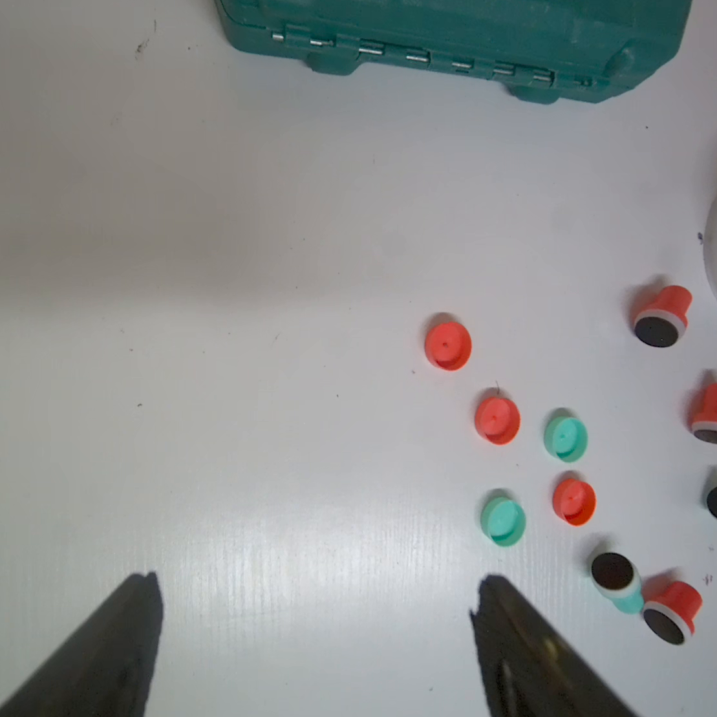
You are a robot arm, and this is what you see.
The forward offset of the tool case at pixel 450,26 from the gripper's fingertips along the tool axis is 18.2 centimeters.
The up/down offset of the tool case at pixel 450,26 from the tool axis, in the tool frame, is 12.4 centimeters up.
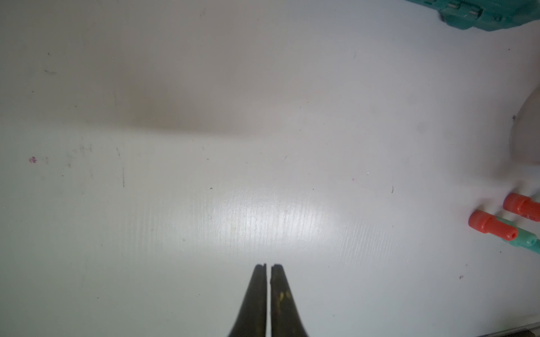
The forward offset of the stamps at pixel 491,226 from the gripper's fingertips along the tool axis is 13.3 centimeters.
